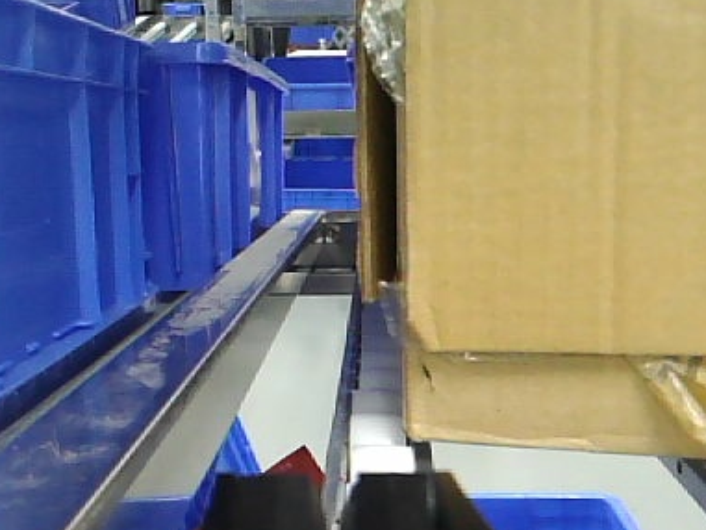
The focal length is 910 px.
For this image, is the camera closer to point (x=380, y=119) or not, when compared with point (x=49, y=34)? Write 1 for yes and 0 for no.
1
For this image, is the camera closer to point (x=408, y=36) or not, when compared with point (x=249, y=299)? Write 1 for yes and 0 for no.
1
Next, the distance between point (x=534, y=147) and point (x=521, y=327). Use a full sentence.
As the crow flies, point (x=534, y=147) to point (x=521, y=327) is 58 mm.
Find the distance between point (x=62, y=467) and the camera. Use a full sentence.
The photo places point (x=62, y=467) at a depth of 263 mm.
Please tell me the depth of point (x=521, y=327) as seen from the camera. Use a full sentence.
Looking through the camera, point (x=521, y=327) is about 300 mm away.
how far away is point (x=534, y=147) from the camera in this shot
Use a full sentence.
The distance between the camera and point (x=534, y=147) comes out to 293 mm.
